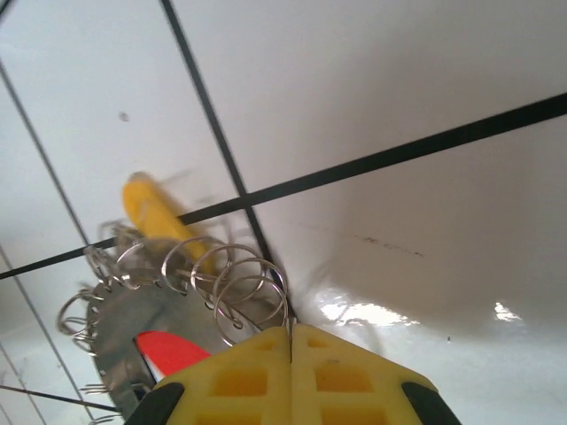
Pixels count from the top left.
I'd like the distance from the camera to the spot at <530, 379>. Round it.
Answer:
It's about 8 centimetres away.
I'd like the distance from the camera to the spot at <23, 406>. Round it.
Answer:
It's about 31 centimetres away.
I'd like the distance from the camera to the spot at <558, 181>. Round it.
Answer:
It's about 7 centimetres away.
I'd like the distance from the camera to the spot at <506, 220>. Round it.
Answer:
It's about 8 centimetres away.
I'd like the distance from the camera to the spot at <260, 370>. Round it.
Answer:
It's about 7 centimetres away.
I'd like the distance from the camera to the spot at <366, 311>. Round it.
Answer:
It's about 10 centimetres away.
